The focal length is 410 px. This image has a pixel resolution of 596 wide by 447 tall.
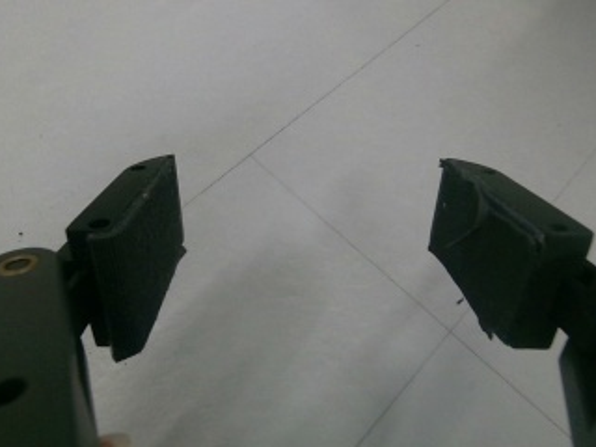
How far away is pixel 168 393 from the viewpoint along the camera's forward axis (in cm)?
11.6

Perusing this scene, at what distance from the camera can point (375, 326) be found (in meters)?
0.129

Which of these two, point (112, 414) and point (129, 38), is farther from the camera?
point (129, 38)

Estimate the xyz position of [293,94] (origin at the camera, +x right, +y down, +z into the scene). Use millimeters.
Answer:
(-2, -54, 169)

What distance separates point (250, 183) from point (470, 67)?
0.357ft

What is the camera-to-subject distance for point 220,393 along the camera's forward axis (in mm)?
117

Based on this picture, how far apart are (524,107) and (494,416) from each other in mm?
120

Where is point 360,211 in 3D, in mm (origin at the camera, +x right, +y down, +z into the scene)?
(22, -4, 147)

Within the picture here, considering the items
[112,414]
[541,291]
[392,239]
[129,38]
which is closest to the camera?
[541,291]

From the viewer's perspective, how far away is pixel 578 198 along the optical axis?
0.151 m

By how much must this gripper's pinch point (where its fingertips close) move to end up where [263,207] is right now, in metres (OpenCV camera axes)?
(-0.013, -0.001, 0.037)

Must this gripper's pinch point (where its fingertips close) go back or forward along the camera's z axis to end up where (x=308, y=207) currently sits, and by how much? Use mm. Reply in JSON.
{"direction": "forward", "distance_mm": 38}

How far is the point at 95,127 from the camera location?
157 millimetres

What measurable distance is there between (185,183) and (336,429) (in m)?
0.096

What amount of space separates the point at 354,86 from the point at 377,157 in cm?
3.7

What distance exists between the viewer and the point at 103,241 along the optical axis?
0.242 ft

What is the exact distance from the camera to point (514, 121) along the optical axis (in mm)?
164

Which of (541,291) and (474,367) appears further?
(474,367)

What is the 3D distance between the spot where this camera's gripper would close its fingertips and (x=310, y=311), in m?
0.040

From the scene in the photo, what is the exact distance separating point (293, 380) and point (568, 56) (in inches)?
7.12

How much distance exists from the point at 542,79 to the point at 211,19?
14.9 cm

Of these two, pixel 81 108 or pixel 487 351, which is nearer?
pixel 487 351

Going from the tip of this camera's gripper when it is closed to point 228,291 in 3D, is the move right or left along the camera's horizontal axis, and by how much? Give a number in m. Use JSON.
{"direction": "left", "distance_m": 0.023}

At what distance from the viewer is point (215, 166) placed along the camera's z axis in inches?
5.98

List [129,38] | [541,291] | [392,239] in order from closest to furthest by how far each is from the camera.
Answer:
[541,291] → [392,239] → [129,38]

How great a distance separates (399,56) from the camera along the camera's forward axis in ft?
0.589

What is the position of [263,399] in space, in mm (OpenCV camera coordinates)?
(-10, 51, 118)
